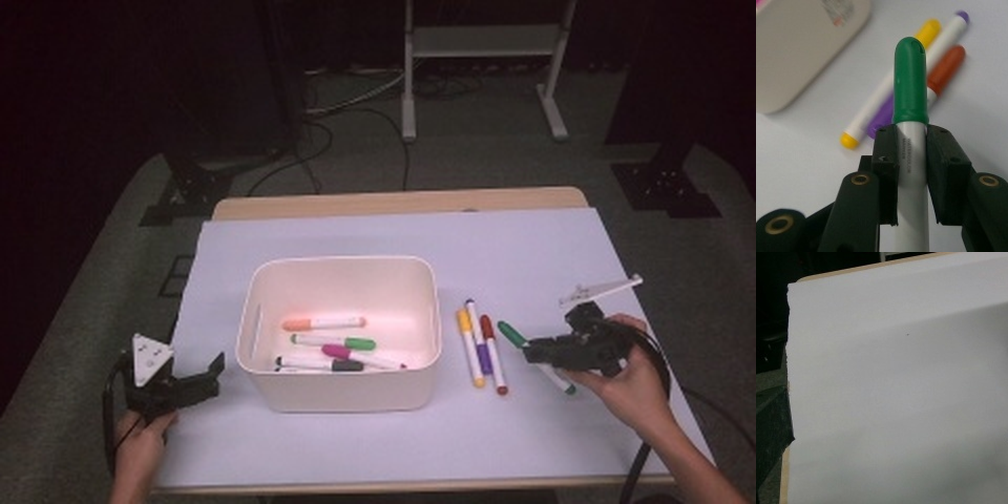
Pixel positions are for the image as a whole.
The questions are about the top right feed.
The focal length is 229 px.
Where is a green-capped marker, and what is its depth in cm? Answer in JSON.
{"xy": [910, 105], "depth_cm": 10.6}
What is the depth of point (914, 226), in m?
0.085
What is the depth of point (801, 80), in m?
0.209
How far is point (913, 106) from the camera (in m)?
0.105
